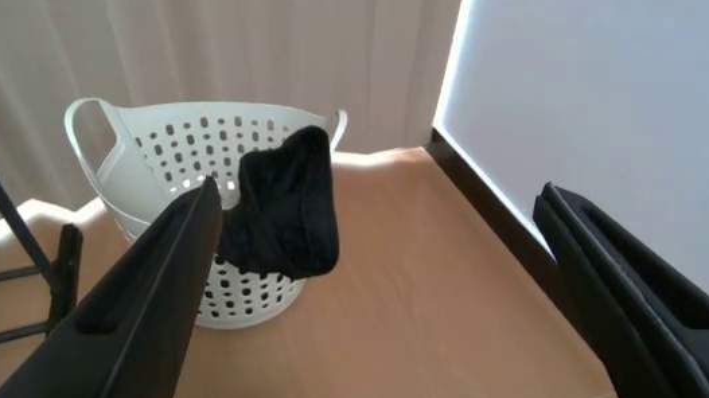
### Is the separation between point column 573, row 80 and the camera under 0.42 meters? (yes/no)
No

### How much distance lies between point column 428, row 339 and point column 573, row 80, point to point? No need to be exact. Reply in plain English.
It's about 0.58 meters.

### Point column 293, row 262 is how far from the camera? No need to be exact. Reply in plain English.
Its depth is about 0.58 meters.

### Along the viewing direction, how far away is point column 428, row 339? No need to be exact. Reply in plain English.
0.88 meters.

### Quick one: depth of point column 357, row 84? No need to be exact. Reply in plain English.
Its depth is about 1.13 meters.

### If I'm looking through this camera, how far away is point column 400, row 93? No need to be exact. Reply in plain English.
1.20 meters, roughly.

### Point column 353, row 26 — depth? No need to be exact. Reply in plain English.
The depth is 1.02 meters.

